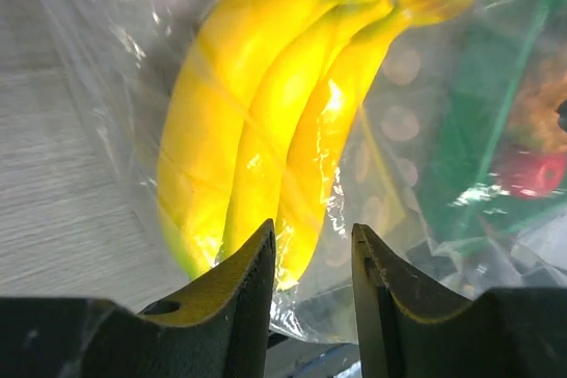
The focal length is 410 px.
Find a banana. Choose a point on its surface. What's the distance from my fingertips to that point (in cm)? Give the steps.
Where the fingertips would meet: at (316, 226), depth: about 14.9 cm
Banana: at (289, 81), depth: about 19.0 cm
Forward = object depth - fingertip depth = 19.0 - 14.9 = 4.1 cm
Right of the fingertips: about -1.4 cm
Down from the fingertips: about -6.3 cm
Distance = sqrt(forward^2 + right^2 + down^2) = sqrt(4.1^2 + (-1.4)^2 + (-6.3)^2) = 7.6 cm
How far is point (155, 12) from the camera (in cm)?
19.3
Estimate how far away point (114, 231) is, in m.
0.230
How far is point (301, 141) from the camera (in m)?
0.206
